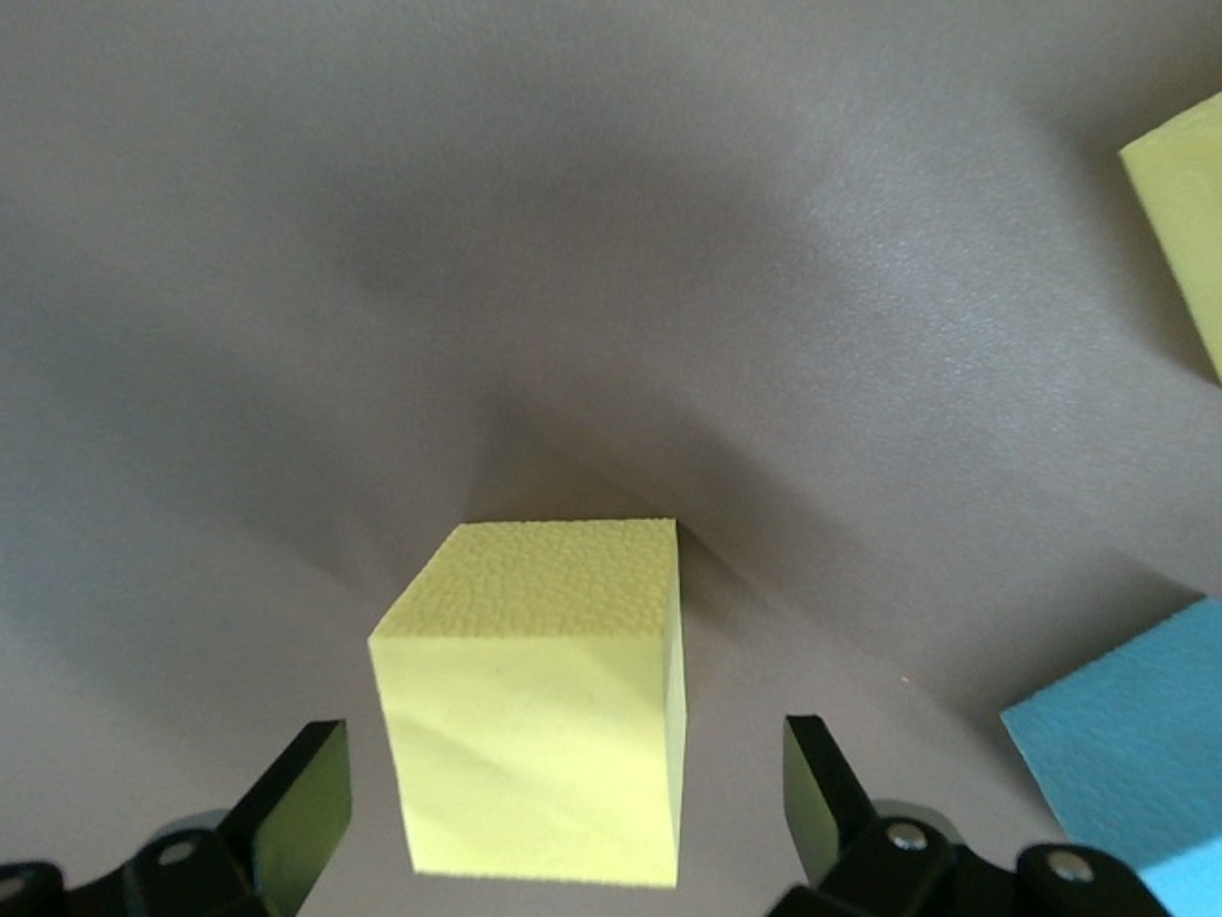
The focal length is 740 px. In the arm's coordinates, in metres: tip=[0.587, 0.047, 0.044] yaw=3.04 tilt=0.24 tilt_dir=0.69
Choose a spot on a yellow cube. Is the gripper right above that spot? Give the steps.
Yellow cube: pixel (537, 669)
Going straight down, the gripper lands at: (566, 730)
Error right in the picture ≈ -0.003 m
Error up in the picture ≈ 0.022 m
Picture right, in the arm's axes = (cos(yaw), sin(yaw)) = (cos(3.04), sin(3.04)) = (-0.995, 0.101)
Picture up, in the arm's axes = (-sin(yaw), cos(yaw)) = (-0.101, -0.995)
Move = error right * picture right + error up * picture up = -0.003 * (-0.995, 0.101) + 0.022 * (-0.101, -0.995) = (0.001, -0.022) m
Goal = tip + move = (0.587, 0.047) + (0.001, -0.022) = (0.588, 0.025) m
Length of the move = sqrt(0.001^2 + (-0.022)^2) = 0.022 m
Lined up (within 0.02 m)? 0.022 >= 0.02, so no
